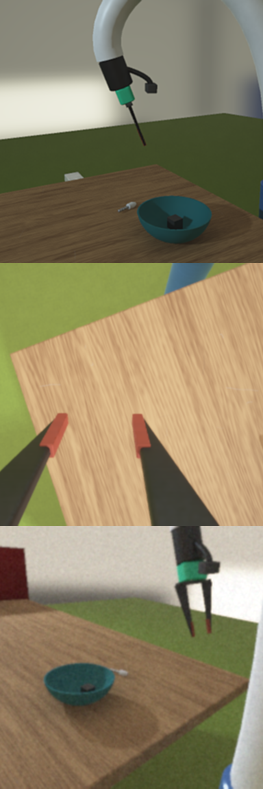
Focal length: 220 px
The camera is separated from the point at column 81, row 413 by 249 mm.
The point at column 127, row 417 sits 248 mm from the camera.
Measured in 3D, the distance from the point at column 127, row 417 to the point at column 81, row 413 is 54 mm.
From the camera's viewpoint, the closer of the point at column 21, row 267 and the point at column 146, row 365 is the point at column 146, row 365.
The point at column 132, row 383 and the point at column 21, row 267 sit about 1035 mm from each other.
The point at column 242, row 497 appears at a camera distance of 246 mm.
